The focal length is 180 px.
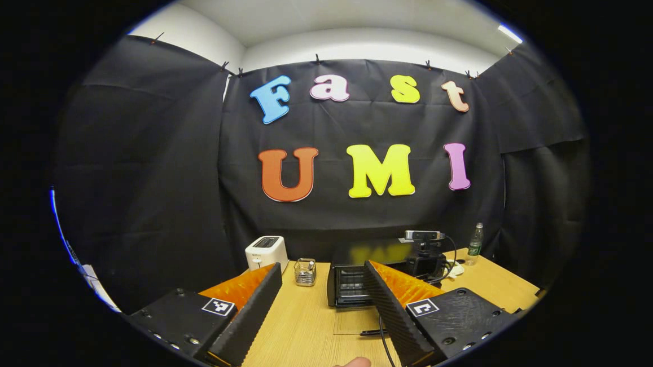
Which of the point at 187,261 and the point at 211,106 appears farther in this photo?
the point at 211,106

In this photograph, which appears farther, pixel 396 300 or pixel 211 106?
pixel 211 106

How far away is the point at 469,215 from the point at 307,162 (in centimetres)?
92.9

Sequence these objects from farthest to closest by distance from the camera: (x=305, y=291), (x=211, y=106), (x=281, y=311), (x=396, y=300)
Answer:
(x=211, y=106) → (x=305, y=291) → (x=281, y=311) → (x=396, y=300)

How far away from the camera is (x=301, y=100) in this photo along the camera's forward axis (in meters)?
0.88

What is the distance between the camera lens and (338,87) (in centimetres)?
88.3

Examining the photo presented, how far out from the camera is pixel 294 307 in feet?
1.36

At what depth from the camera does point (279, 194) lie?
33.34 inches

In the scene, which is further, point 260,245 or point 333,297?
point 260,245

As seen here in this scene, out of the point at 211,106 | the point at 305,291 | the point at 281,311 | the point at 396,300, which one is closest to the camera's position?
the point at 396,300

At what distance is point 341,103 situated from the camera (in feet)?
2.84

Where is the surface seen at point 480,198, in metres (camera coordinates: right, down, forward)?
(0.855, 0.090, 0.724)

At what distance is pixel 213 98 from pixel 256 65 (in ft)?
2.16

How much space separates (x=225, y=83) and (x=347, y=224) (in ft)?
3.94

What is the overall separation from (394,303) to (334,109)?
94.5 cm

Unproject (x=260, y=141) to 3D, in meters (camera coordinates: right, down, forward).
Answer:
(-0.344, -0.252, 0.874)

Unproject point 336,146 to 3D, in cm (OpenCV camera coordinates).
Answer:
(4.7, -20.3, 86.2)

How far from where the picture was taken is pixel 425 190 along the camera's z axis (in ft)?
2.59

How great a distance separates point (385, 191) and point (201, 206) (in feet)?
2.93

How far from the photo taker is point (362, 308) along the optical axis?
1.307 feet

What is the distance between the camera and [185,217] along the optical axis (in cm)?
62.1

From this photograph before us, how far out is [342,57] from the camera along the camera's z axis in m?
0.98

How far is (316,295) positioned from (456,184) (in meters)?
0.87
